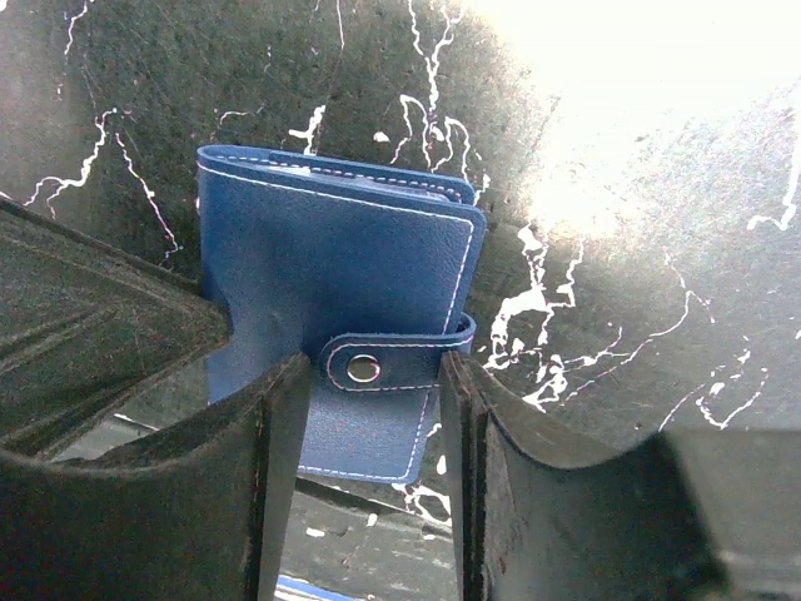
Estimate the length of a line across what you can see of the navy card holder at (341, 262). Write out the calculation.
Actual size ≈ 7.5 cm
Opposite edges: (219, 304), (473, 331)
Size in the image = √((473 − 219)² + (331 − 304)²) = 255 px
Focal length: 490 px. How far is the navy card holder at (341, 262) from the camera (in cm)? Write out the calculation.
Distance from the camera = focal length × actual size / size in the image = 490 × 7.5 / 255 = 14.4 cm
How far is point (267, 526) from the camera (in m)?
0.09
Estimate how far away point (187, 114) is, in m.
0.14
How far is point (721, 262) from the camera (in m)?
0.14
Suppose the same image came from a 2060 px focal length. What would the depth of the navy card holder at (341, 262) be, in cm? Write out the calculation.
Distance from the camera = focal length × actual size / size in the image = 2060 × 7.5 / 255 = 60.6 cm
